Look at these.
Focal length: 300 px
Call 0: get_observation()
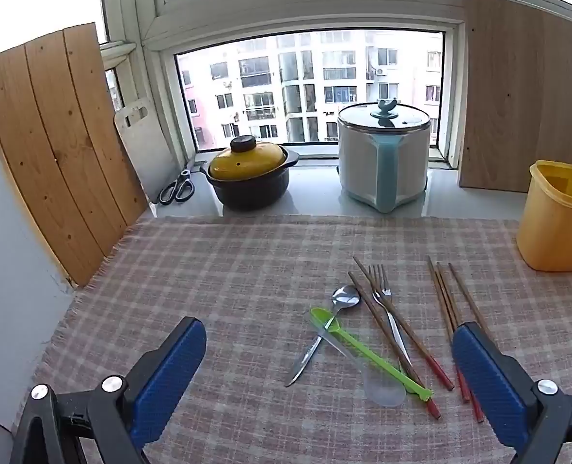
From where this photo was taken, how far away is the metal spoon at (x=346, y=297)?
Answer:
0.364 metres
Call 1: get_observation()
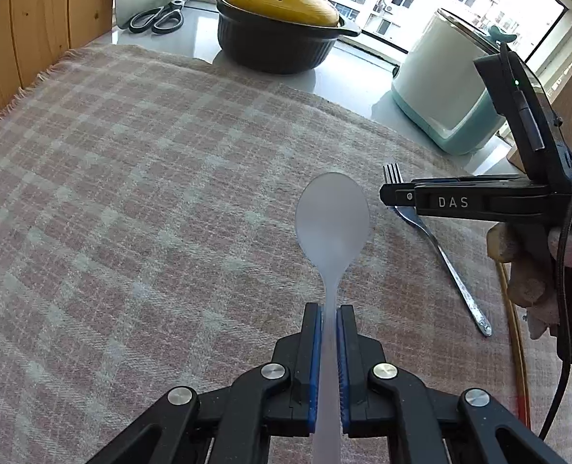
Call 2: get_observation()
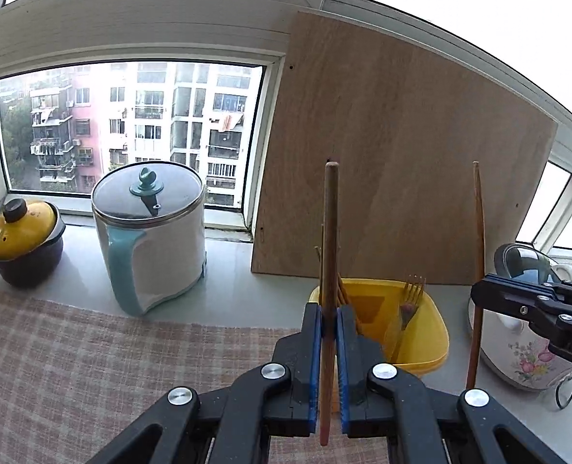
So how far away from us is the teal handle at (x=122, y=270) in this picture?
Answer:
0.307 metres
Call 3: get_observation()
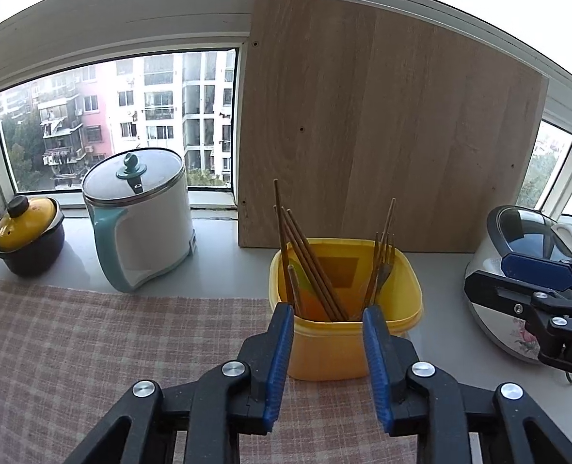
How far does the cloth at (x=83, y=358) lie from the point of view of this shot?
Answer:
0.309 metres
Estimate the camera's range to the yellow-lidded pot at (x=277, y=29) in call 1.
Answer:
0.261 metres
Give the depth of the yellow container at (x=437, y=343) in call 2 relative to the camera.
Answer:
0.270 metres
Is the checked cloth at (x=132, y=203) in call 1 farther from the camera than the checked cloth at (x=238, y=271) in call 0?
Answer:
no
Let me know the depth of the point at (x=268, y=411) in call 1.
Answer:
0.067 metres
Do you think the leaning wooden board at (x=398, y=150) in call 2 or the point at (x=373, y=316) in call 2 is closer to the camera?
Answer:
the point at (x=373, y=316) in call 2
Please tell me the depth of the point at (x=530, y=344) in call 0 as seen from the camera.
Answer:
0.251 metres
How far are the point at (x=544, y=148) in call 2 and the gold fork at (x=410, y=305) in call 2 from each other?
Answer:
0.462 metres
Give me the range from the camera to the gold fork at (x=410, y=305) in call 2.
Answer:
0.319 metres
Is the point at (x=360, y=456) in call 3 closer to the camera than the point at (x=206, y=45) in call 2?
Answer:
yes
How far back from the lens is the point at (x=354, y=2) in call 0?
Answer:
0.430 metres
